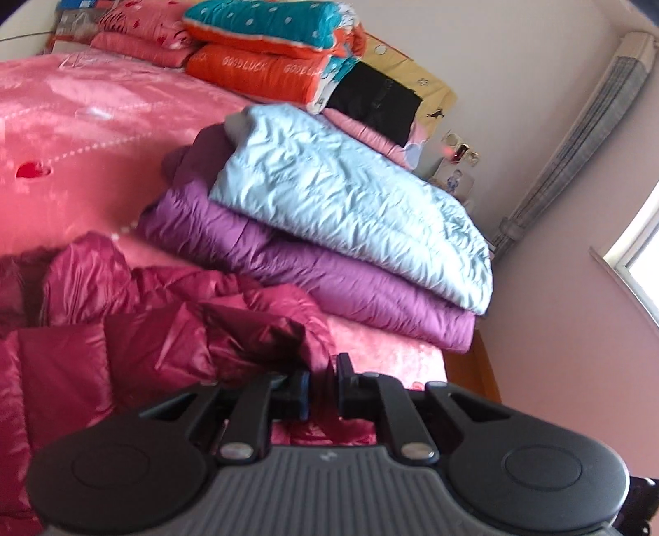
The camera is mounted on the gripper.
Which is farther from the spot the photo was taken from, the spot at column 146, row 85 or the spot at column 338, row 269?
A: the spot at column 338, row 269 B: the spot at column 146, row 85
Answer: B
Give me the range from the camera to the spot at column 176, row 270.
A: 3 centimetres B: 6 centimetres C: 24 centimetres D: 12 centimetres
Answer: C
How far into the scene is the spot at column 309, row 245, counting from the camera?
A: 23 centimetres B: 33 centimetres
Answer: B
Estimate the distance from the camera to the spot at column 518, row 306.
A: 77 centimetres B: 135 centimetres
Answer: B
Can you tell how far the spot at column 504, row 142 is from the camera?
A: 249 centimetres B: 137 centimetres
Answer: B
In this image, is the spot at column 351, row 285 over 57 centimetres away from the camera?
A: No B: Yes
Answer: A
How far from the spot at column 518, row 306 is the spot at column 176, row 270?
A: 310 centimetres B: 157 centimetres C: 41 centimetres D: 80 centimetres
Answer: B
